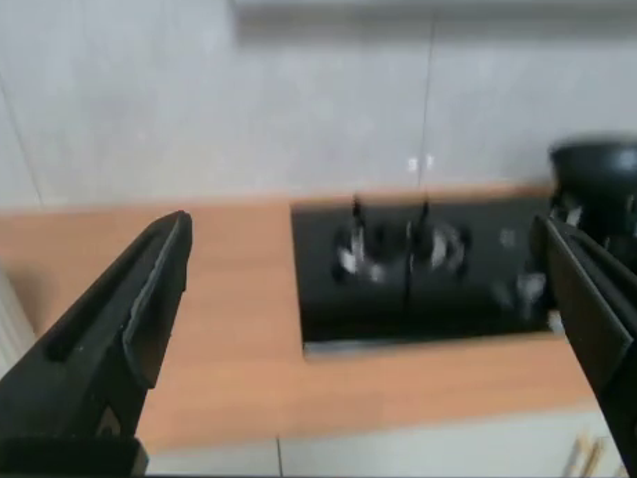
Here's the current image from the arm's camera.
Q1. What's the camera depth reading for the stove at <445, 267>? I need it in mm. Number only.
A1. 642

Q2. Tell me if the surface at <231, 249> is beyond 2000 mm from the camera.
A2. No.

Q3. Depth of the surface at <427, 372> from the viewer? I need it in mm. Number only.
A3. 477

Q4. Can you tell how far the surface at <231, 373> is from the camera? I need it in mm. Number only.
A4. 482

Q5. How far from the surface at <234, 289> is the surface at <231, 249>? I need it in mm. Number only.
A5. 115

